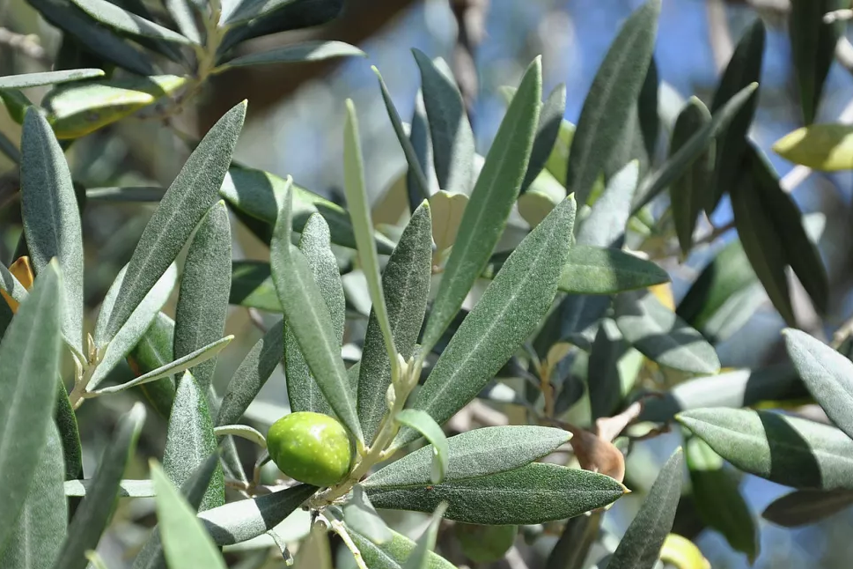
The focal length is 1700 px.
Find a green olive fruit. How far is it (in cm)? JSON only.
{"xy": [311, 447], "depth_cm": 30.8}
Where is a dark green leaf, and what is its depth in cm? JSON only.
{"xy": [11, 432], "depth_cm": 26.7}
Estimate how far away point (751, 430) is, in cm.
37.0
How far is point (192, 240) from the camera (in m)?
0.34
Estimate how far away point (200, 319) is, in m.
0.34
